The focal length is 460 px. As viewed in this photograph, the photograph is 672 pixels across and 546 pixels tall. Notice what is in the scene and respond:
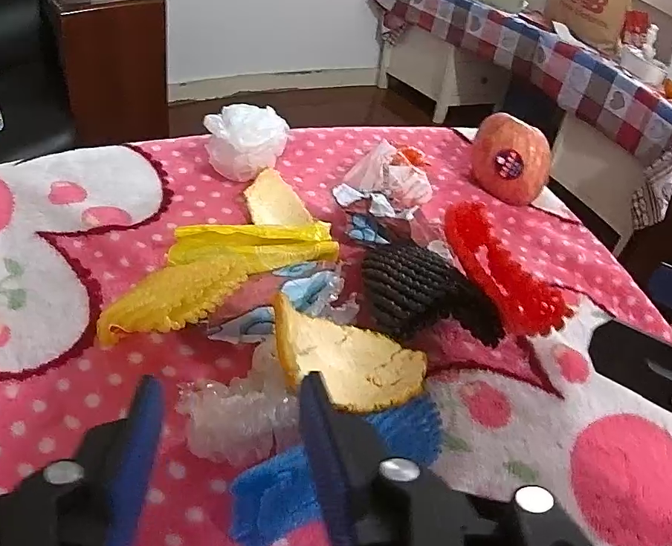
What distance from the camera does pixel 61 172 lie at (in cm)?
30.6

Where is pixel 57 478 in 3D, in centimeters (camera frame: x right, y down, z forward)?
(-4.7, 3.7, 6.4)

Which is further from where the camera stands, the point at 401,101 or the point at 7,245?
the point at 401,101

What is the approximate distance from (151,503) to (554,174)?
62.68 inches

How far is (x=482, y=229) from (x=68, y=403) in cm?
21.2

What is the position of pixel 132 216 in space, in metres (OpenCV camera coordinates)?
(-0.140, -0.040, 0.295)

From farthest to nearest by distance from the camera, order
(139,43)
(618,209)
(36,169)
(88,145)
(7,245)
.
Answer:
(618,209), (88,145), (139,43), (36,169), (7,245)

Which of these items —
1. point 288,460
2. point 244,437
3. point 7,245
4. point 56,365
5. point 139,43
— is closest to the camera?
point 288,460

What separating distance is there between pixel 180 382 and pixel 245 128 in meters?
0.18

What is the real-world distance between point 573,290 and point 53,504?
0.36 metres

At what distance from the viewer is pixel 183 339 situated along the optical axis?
233 millimetres

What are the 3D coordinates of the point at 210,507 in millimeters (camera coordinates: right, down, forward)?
(-49, 100, 172)

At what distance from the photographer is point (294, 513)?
145 mm

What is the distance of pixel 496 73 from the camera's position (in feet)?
5.86

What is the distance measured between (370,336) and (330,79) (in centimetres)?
184.4

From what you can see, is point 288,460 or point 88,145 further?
point 88,145

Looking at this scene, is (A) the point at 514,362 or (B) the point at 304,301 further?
(A) the point at 514,362

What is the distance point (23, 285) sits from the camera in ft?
0.76

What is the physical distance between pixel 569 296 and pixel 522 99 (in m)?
1.88

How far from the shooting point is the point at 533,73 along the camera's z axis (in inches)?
51.75

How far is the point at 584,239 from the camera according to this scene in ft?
1.24

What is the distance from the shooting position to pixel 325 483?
88 mm

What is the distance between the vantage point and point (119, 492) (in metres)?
0.07
